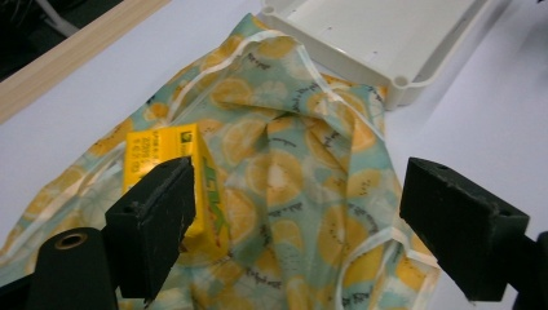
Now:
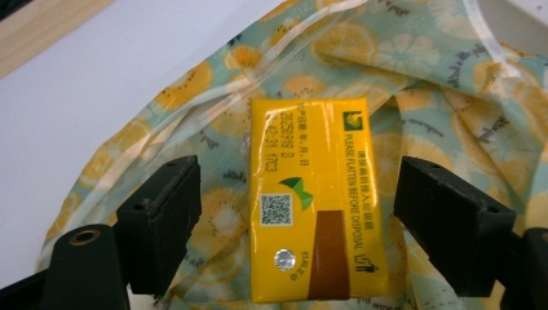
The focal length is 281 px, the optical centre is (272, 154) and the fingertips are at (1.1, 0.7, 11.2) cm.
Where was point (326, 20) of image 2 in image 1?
[210, 78]
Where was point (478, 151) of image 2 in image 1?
[326, 154]
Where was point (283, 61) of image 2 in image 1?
[188, 110]
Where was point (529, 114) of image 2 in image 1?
[346, 123]
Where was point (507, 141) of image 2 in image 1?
[340, 144]
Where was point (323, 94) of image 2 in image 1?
[220, 130]
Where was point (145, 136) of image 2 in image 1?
[80, 178]
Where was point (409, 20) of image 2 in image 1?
[270, 71]
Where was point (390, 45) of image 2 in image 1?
[260, 90]
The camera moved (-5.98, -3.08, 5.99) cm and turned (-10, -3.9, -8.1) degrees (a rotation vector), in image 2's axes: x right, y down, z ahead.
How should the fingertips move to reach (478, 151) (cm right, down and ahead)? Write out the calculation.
Same point in image 1: (326, 154)
Lens distortion: small
With the camera's turn undone = (326, 154) rotated by (10, 3.9, 8.1) degrees = (350, 113)
Disparity in x = 350 - 478 = -128 px
Pixels from centre = 350 - 272 = 78 px
Depth = (focal length * move right - pixels from centre * move ahead) / disparity = (281 * (-5.98) - 78 * 5.99) / (-128) = (-1680.38 - 467.22) / (-128) = -2147.6 / (-128) = 16.8 cm
Right of the camera ~ 12.5 cm
Down from the camera ~ -0.2 cm
From the fingertips = (right, down, depth) - fingertips = (12.5, -0.2, 16.8) - (1.1, 0.7, 11.2) = (11.4, -0.9, 5.6) cm
Between the fingers? no
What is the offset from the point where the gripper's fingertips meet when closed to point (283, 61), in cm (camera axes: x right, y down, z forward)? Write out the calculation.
Same point in image 1: (188, 110)
Lens distortion: small
With the camera's turn undone = (188, 110) rotated by (10, 3.9, 8.1) degrees = (216, 49)
Disparity in x = 216 - 283 = -67 px
Pixels from centre = 216 - 272 = -56 px
Depth = (focal length * move right - pixels from centre * move ahead) / disparity = (281 * (-5.98) - (-56) * 5.99) / (-67) = (-1680.38 - (-335.44)) / (-67) = -1344.94 / (-67) = 20.1 cm
Right of the camera = (x - centre x) * depth / focal length = (283 - 272) * 20.1 / 281 = 0.8 cm
Down from the camera = (y - centre y) * depth / focal length = (61 - 154) * 20.1 / 281 = -6.7 cm
From the fingertips = (right, down, depth) - fingertips = (0.8, -6.7, 20.1) - (1.1, 0.7, 11.2) = (-0.3, -7.4, 8.9) cm
Between the fingers? no
